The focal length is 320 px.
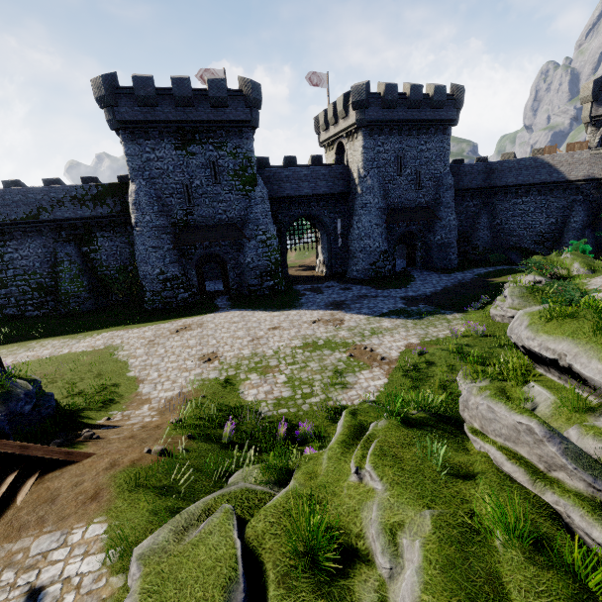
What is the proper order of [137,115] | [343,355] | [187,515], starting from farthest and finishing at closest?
[137,115] > [343,355] > [187,515]

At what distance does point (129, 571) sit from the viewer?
496cm

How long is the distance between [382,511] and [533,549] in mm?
1897

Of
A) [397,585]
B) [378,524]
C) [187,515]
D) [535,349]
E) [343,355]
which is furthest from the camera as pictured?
[343,355]

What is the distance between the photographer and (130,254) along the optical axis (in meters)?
28.8

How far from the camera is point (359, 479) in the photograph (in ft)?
18.4

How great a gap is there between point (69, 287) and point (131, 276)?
15.2ft

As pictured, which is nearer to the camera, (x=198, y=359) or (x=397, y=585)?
(x=397, y=585)

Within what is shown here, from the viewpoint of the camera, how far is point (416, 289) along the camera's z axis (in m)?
26.3

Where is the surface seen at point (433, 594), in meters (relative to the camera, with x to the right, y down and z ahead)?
(1.45, 3.21, 3.47)

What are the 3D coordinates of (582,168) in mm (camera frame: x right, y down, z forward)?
(26385, -12397, 29088)

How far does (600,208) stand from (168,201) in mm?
38874

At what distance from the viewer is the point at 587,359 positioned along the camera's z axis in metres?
6.85

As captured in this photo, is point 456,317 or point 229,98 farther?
point 229,98

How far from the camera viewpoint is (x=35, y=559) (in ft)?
17.5

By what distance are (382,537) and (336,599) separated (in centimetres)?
95

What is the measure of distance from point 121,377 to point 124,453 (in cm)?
805

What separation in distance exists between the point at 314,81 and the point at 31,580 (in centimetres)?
4107

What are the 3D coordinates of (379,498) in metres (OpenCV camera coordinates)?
(1.24, 3.11, 4.99)

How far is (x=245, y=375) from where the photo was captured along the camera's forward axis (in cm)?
1436

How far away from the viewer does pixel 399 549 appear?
14.2 feet

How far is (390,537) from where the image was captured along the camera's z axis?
14.6ft

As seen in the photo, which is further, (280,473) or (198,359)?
(198,359)
